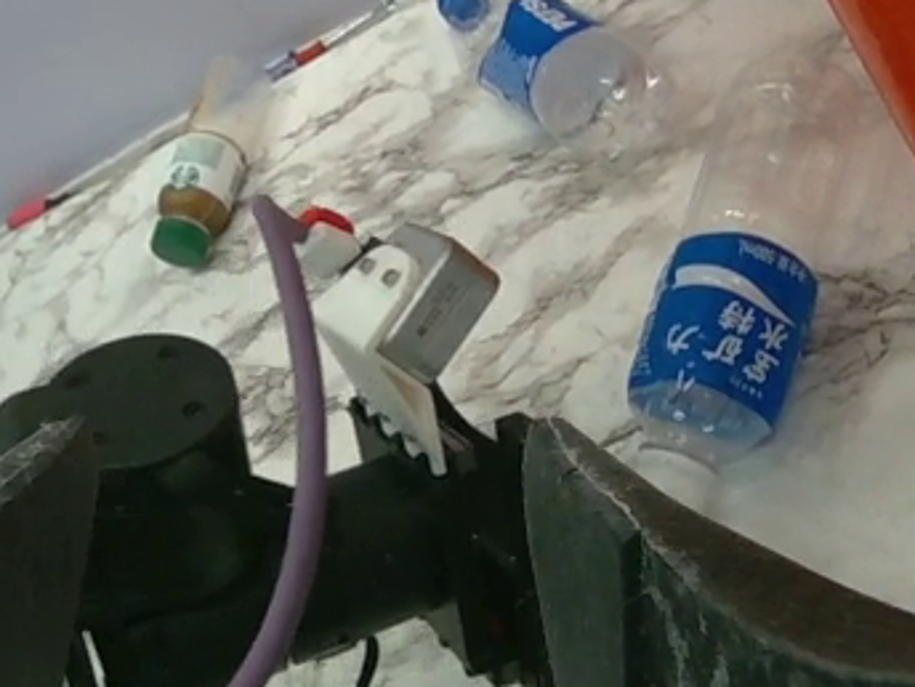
Query: If only the white cap near (690, 475) can move, must it move right to line up with the gripper? Write 1 for yes and 0 for no.
Result: 0
Query: Would the gripper's fingertips be past the white cap near (690, 475) after a 220 millimeters push forward? Write 1 for yes and 0 for no.
Result: 1
